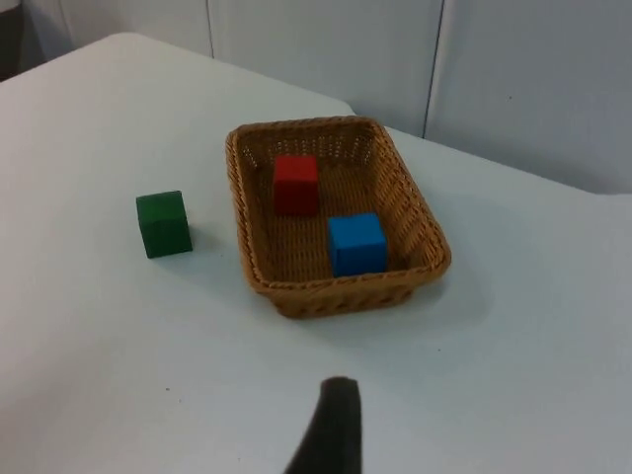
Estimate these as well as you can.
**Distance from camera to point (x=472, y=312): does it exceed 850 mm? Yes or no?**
No.

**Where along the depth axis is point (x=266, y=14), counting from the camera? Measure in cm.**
Approx. 91.4 cm.

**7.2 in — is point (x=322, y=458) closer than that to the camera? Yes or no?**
Yes.

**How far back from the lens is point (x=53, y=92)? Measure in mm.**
Approx. 933 mm.

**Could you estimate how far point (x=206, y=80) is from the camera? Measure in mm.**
Approx. 970 mm.

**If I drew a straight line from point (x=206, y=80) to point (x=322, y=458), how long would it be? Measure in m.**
Approx. 0.952 m.

